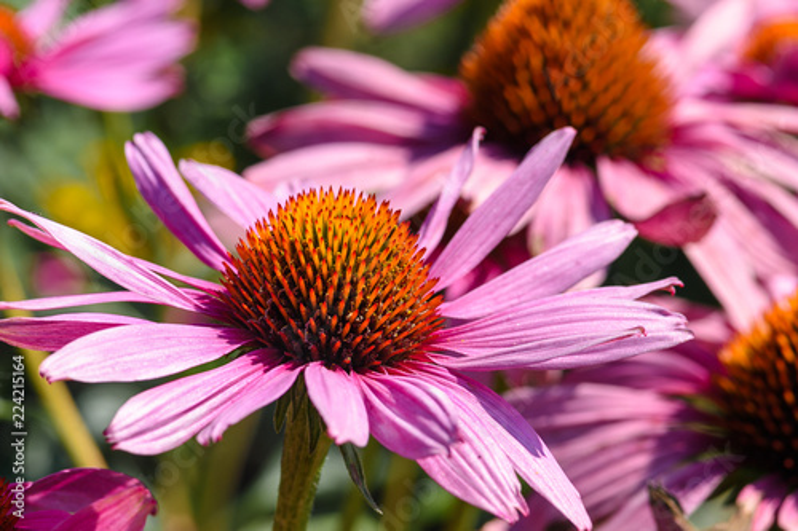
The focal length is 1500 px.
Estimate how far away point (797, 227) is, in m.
0.322
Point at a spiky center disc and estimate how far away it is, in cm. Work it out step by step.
Position in the image: (334, 283)
Endpoints: (233, 257), (441, 319)
Span in the image = √((441 − 233)² + (319 − 257)²) = 217 px
Actual span ≈ 3.5 cm
Distance from the camera = focal length × actual span / span in the image = 1500 × 3.5 / 217 = 24.2 cm
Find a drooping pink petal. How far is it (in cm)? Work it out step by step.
Position in the image: (559, 334)
Endpoints: (431, 346), (683, 321)
Span in the image = √((683 − 431)² + (346 − 321)²) = 253 px
Actual span ≈ 3.8 cm
Distance from the camera = focal length × actual span / span in the image = 1500 × 3.8 / 253 = 22.5 cm
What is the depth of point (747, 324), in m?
0.307
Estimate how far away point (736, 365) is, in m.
0.308
